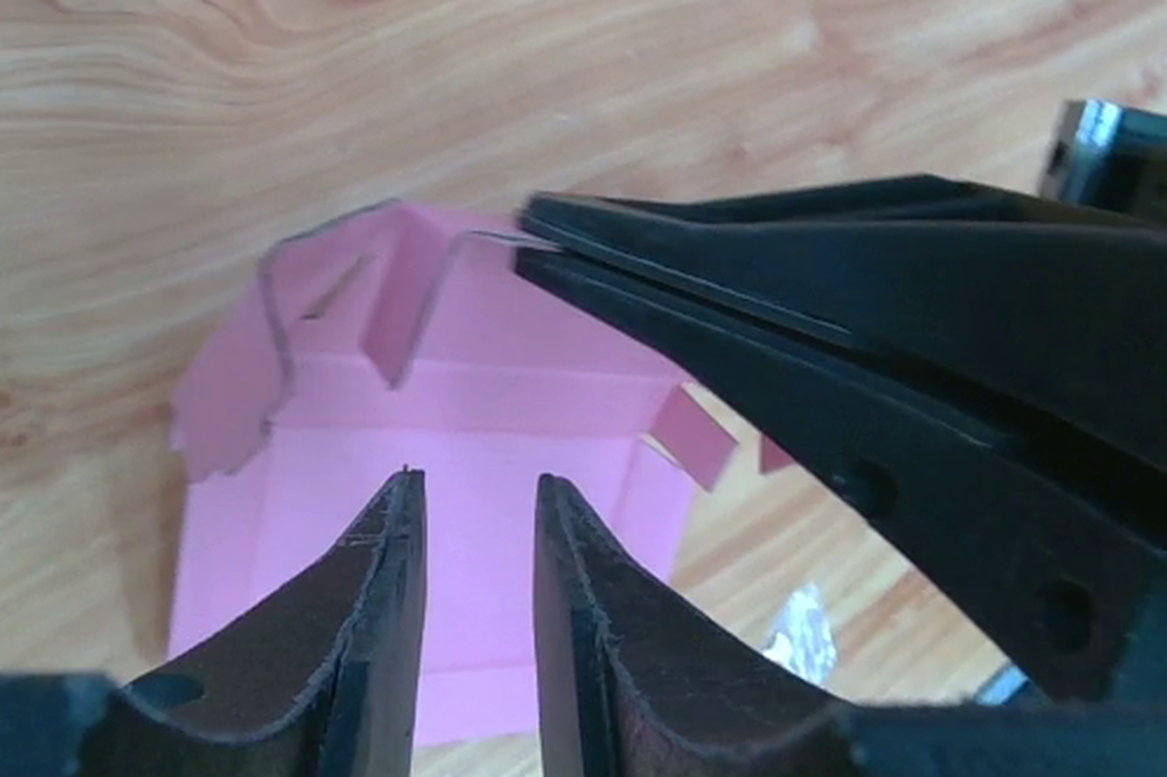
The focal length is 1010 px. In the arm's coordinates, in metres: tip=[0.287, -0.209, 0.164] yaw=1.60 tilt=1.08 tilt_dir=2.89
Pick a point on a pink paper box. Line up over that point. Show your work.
Pink paper box: at (390, 358)
Where the gripper would land: (234, 497)
Error right in the image ≈ -0.001 m
Error up in the image ≈ 0.024 m
Image right, in the arm's axes = (cos(yaw), sin(yaw)) = (cos(1.60), sin(1.60)) = (-0.029, 1.000)
Image up, in the arm's axes = (-sin(yaw), cos(yaw)) = (-1.000, -0.029)
Move = error right · image right + error up · image up = -0.001 · (-0.029, 1.000) + 0.024 · (-1.000, -0.029) = (-0.024, -0.002) m
New position = tip + move = (0.287, -0.209) + (-0.024, -0.002) = (0.263, -0.211) m
Length of the move = √((-0.024)² + (-0.002)²) = 0.024 m
Lined up before moving (within 0.02 m)? 0.024 ≥ 0.02, so no
